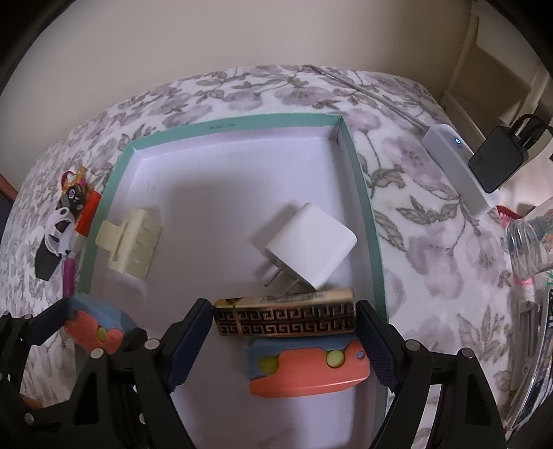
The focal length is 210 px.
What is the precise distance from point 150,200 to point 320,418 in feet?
0.768

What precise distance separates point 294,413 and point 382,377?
3.05 inches

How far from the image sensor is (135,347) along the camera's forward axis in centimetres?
9.3

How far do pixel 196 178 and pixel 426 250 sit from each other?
21.3cm

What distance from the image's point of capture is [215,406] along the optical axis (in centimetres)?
11.1

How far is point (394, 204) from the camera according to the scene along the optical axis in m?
0.165

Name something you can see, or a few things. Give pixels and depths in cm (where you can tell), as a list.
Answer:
- white power strip [459, 165]
- gold patterned box [286, 317]: 10.7 cm
- clear bottle [528, 238]
- black adapter [498, 159]
- white charger [311, 245]: 12.3 cm

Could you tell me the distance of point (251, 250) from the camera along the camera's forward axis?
153 millimetres

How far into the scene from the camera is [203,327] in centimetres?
9.8

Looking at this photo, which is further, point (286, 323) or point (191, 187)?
point (191, 187)

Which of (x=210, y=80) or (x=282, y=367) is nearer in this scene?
(x=282, y=367)

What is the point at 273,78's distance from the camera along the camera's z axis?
0.839 ft

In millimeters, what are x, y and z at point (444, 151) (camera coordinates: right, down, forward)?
(182, -102, 167)

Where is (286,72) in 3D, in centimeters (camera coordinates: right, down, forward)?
(0.9, -28.1, 26.6)

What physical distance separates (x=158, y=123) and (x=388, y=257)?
1.070 ft

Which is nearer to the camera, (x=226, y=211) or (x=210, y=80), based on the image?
(x=226, y=211)

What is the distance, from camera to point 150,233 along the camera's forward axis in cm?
14.8

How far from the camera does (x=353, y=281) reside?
0.458 feet
